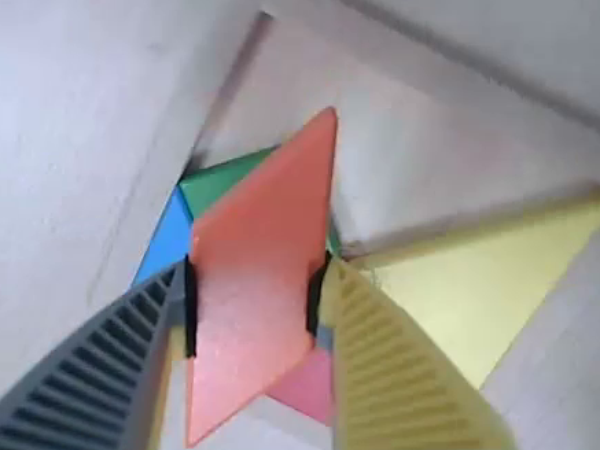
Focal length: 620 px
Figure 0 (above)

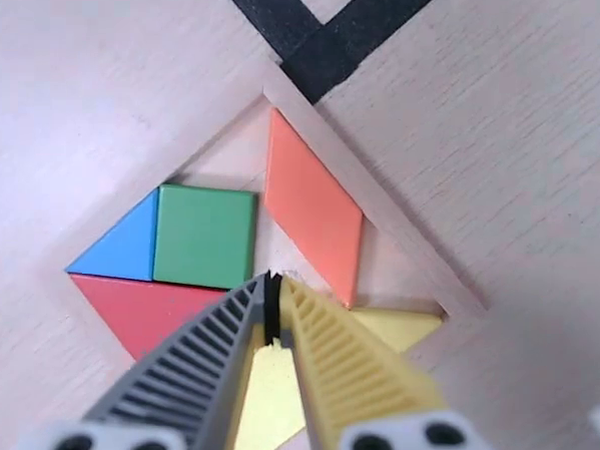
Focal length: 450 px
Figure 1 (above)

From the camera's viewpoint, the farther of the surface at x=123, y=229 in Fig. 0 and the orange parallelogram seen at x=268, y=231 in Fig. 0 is the surface at x=123, y=229 in Fig. 0.
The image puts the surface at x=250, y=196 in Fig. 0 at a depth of 121 mm.
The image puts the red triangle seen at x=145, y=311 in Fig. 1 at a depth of 170 mm.
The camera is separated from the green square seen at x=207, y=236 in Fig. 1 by 166 mm.
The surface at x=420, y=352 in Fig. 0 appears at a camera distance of 103 mm.
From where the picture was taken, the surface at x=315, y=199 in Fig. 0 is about 121 mm away.
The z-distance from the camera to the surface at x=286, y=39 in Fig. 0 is 162 mm.
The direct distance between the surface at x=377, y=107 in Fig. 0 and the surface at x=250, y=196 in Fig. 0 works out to 60 mm.
